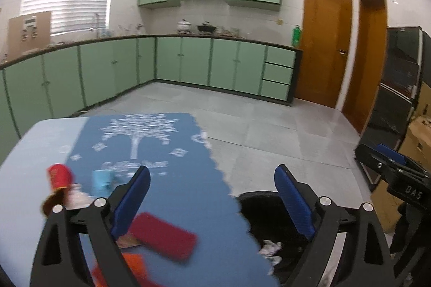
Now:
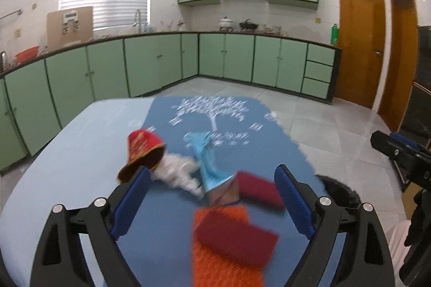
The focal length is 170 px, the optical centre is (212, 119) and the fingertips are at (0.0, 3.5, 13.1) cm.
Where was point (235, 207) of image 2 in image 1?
[133, 254]
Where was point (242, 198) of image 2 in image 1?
[144, 243]
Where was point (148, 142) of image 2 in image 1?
[60, 180]
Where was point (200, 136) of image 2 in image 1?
[103, 174]
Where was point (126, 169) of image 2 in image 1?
[44, 205]
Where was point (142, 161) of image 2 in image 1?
[54, 200]
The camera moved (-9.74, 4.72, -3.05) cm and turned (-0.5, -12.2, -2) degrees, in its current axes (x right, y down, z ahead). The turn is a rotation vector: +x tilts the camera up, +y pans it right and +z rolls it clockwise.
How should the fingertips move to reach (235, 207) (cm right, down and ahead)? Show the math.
In image 1: (133, 254)
Lens distortion: too large to triangulate
Estimated depth: about 17.8 cm
Right of the camera: about 2.7 cm
Down from the camera: about 10.3 cm
From the fingertips = (right, down, depth) - fingertips = (2.7, 10.3, 17.8) - (0.0, 3.5, 13.1) = (2.7, 6.8, 4.7) cm
Between the fingers? no
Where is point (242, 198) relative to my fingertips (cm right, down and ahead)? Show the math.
In image 1: (144, 243)
Lens distortion: too large to triangulate
Estimated depth: about 21.1 cm
Right of the camera: about 4.1 cm
Down from the camera: about 10.7 cm
From the fingertips = (right, down, depth) - fingertips = (4.1, 10.7, 21.1) - (0.0, 3.5, 13.1) = (4.1, 7.2, 8.0) cm
Between the fingers? no
